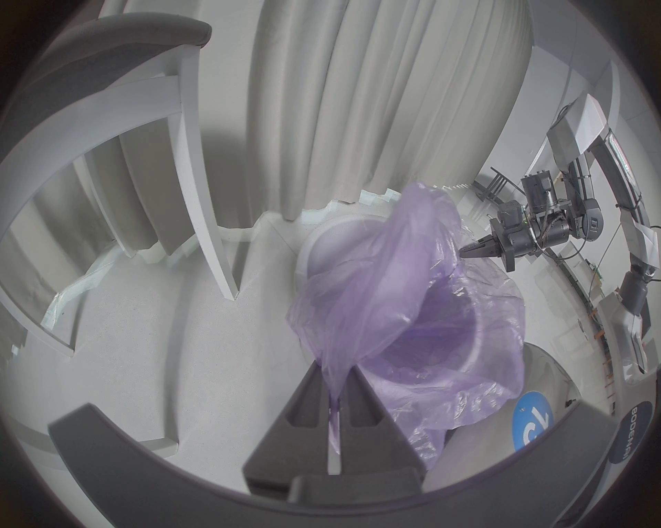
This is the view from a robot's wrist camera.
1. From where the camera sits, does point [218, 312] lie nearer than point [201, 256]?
Yep
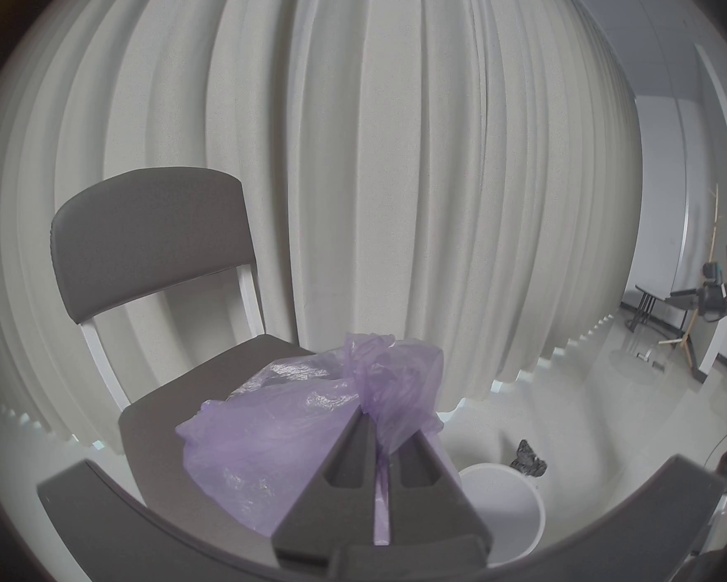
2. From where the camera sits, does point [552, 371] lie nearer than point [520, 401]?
Nope
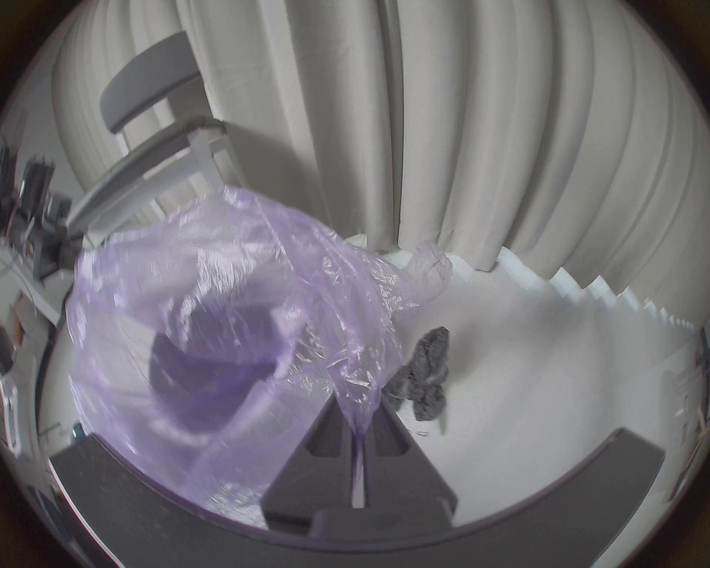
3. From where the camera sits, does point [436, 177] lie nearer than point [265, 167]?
Yep
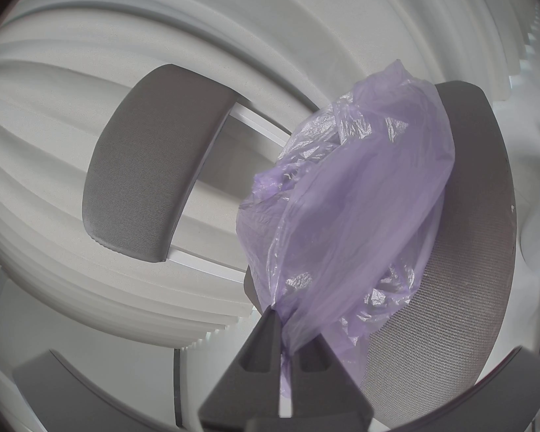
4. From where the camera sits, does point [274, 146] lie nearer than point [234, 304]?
Yep
